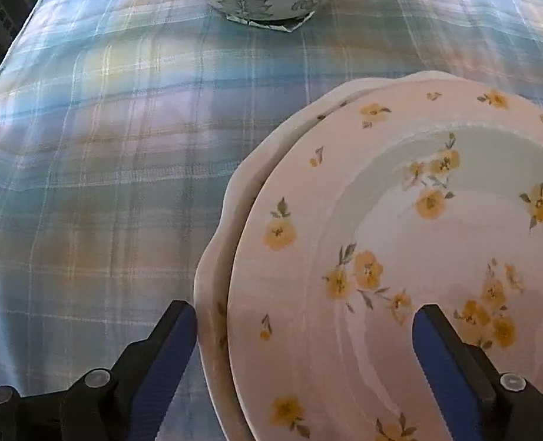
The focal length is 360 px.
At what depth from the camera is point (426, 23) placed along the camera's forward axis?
8.24 inches

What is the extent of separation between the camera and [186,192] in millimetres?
175

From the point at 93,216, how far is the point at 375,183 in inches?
5.49

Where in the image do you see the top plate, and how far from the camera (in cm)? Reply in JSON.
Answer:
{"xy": [445, 271], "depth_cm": 14.1}

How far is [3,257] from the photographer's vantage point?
0.542ft

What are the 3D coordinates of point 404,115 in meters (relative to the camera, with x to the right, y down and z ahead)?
(0.053, -0.042, 0.134)

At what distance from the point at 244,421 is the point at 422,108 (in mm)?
136

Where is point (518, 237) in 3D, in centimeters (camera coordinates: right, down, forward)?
(11.5, 0.9, 14.1)

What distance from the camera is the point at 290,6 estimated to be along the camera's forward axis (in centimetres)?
16.7

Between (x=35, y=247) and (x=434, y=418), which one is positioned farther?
(x=35, y=247)

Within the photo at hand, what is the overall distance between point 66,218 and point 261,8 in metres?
0.152

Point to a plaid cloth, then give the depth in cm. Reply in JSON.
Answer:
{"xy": [122, 153], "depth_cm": 18.5}

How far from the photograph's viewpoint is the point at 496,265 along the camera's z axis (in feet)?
0.461

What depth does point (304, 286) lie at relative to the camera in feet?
0.389

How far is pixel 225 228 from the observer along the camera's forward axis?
0.130 m

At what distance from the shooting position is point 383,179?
13.7 centimetres

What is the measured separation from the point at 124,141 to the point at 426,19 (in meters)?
0.216

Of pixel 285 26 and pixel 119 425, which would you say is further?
pixel 285 26

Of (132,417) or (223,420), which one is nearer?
(132,417)
